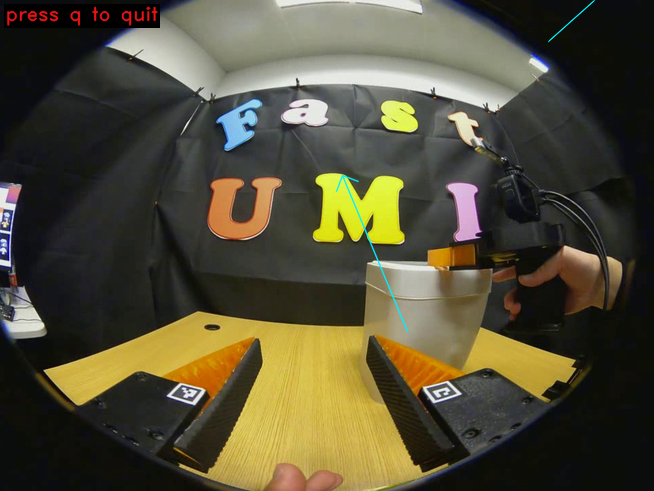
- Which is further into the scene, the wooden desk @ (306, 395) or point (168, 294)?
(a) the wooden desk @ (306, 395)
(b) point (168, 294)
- (b)
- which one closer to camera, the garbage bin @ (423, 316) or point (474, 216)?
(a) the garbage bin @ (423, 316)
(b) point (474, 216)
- (a)
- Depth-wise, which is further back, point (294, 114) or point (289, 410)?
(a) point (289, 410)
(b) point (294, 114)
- (b)
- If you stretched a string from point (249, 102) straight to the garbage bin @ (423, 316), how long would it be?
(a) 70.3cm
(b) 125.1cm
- (b)
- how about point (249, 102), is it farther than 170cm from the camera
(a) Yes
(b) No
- (b)
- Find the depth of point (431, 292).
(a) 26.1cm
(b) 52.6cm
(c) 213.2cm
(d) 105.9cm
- (a)
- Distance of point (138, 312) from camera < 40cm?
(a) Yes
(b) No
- (b)
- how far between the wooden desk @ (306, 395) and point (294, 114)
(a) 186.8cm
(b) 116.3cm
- (b)
